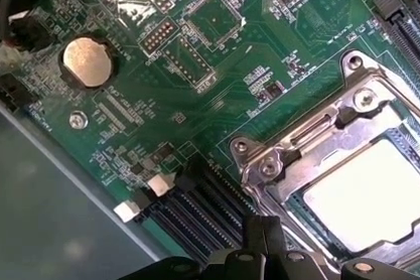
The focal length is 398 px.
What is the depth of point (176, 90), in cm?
16.0
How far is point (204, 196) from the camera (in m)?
0.171
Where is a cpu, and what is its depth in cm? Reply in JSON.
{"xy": [371, 193], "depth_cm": 15.7}
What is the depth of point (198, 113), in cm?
16.3
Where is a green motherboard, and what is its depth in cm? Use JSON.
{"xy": [243, 20], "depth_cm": 14.8}
